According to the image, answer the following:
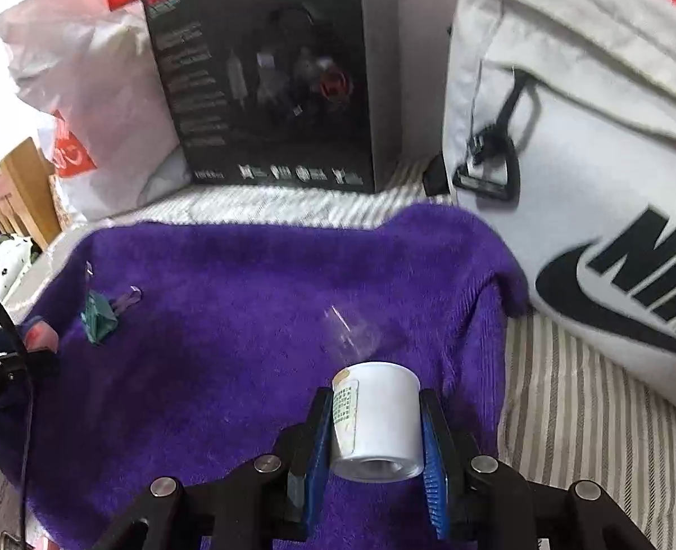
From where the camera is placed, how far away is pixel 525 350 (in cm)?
16.3

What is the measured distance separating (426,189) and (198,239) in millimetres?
189

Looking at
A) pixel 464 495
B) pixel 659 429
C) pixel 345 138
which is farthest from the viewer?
pixel 345 138

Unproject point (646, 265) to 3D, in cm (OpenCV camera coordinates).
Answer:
(12.6, -0.8, 10.1)

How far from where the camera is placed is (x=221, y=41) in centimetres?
22.6

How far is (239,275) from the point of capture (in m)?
0.221

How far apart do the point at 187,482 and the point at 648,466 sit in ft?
0.749

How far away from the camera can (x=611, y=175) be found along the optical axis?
0.344 feet

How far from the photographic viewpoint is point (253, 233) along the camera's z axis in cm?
21.2

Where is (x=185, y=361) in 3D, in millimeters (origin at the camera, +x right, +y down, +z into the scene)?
(-90, 48, 184)

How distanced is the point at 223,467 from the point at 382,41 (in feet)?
0.959

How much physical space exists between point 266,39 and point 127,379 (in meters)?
0.254

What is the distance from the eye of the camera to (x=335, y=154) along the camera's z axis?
0.274 metres

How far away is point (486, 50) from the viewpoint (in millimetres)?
134

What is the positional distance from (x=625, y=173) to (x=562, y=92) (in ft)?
0.148

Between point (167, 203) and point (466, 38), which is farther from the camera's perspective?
point (167, 203)

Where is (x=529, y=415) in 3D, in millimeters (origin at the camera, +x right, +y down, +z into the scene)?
(90, 66, 137)

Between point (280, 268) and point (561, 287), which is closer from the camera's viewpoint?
point (561, 287)

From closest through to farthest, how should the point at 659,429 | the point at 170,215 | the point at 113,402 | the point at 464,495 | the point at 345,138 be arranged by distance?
the point at 464,495
the point at 659,429
the point at 113,402
the point at 345,138
the point at 170,215

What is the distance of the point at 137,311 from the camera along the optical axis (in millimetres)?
222

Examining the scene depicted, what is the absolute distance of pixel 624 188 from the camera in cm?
10.2
